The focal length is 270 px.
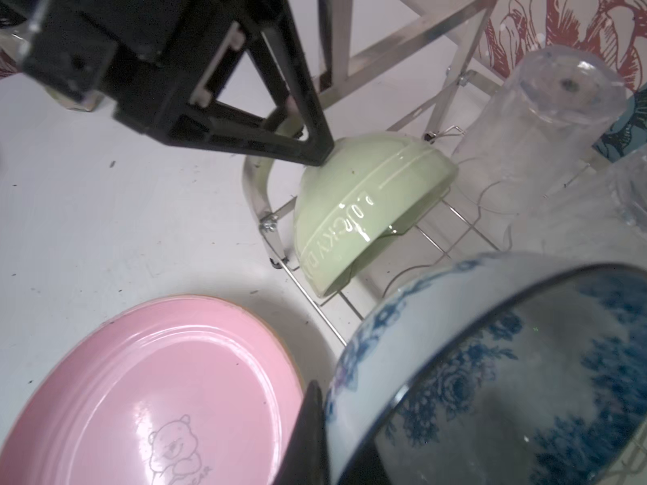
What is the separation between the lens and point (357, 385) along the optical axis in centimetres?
6.3

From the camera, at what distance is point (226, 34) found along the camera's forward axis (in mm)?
83

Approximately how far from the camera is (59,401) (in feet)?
0.675

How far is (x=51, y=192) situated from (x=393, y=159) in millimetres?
376

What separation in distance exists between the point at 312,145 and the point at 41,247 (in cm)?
32.0

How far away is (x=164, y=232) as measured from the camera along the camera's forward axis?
28.9cm

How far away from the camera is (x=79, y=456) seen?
0.203 meters

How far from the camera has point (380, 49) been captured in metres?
0.163

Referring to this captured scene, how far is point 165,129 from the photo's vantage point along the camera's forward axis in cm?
9.0

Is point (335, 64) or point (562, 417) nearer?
point (562, 417)

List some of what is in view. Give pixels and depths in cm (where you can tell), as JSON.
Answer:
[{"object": "blue-patterned bowl", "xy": [532, 378]}, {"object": "pale green bowl", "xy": [364, 201], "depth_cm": 13.1}]

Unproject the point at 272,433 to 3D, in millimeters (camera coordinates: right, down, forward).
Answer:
(-36, 129, 201)

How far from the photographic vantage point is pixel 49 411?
202 mm

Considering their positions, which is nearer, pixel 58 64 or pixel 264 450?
pixel 58 64

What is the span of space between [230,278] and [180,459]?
13.2cm

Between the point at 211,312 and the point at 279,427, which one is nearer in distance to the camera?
the point at 279,427

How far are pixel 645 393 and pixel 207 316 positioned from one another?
0.242 meters

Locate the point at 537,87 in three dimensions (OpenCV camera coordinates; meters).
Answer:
(0.141, -0.095, 0.173)
